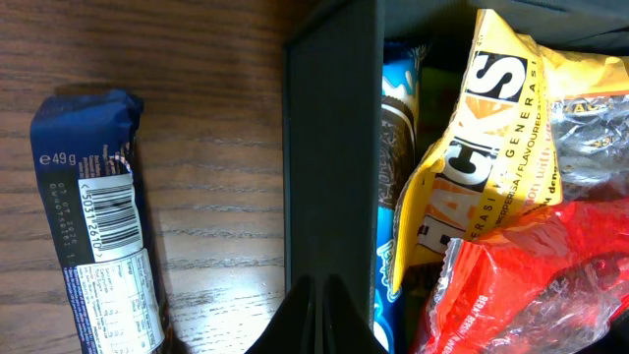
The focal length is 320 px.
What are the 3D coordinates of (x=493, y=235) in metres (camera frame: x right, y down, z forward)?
(0.064, 0.021, 0.115)

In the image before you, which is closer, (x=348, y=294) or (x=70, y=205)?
(x=348, y=294)

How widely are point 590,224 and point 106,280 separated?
0.189 metres

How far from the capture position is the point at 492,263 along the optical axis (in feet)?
0.348

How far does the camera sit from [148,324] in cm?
12.4

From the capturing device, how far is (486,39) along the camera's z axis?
0.347 ft

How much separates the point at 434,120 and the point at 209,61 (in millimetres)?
108

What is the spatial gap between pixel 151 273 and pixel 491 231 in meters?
0.134

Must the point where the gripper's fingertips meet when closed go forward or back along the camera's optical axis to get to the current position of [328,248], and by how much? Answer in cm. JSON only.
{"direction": "forward", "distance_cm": 2.2}

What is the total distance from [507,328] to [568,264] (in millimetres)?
33

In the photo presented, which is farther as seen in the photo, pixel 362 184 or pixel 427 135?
pixel 427 135

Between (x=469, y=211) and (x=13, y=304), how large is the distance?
19.0 cm

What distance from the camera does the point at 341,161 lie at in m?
0.105

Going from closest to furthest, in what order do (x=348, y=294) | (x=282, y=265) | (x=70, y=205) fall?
(x=348, y=294) → (x=70, y=205) → (x=282, y=265)

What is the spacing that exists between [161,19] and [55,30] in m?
0.038

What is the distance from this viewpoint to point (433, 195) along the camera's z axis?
13.3 centimetres

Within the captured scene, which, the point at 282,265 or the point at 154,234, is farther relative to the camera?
the point at 282,265

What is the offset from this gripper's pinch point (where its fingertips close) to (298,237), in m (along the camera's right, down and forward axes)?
(-0.008, -0.006, 0.054)

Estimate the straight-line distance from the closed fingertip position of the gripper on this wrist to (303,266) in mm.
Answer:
50

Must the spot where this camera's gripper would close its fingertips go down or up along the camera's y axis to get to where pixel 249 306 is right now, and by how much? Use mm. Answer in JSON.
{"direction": "down", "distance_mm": 34}

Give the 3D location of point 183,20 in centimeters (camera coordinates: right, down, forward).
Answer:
(-5.8, -6.8, 13.6)

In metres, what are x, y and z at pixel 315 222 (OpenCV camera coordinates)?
(-0.001, 0.018, 0.127)

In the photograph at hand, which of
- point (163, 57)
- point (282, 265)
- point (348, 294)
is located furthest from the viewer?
point (282, 265)

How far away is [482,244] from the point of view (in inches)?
4.29

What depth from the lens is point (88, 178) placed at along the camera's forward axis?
109mm

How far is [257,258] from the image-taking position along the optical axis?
164 mm

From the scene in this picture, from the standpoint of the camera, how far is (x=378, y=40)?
8.3 centimetres
